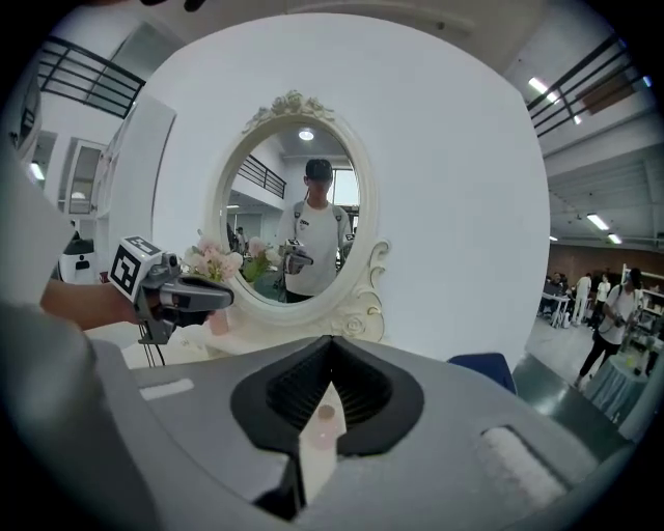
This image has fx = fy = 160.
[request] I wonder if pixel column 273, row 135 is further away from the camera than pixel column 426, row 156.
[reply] yes
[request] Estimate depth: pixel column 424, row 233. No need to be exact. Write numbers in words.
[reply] three hundred sixty-seven millimetres
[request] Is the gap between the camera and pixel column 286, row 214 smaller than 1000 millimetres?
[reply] yes
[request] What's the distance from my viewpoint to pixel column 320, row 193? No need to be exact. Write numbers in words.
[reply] four hundred nine millimetres
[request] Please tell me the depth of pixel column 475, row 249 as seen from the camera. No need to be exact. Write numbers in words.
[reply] three hundred fifty-five millimetres
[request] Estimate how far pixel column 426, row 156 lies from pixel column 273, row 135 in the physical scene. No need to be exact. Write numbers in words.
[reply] four hundred fifty-one millimetres
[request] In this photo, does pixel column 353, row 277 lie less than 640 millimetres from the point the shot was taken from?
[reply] yes
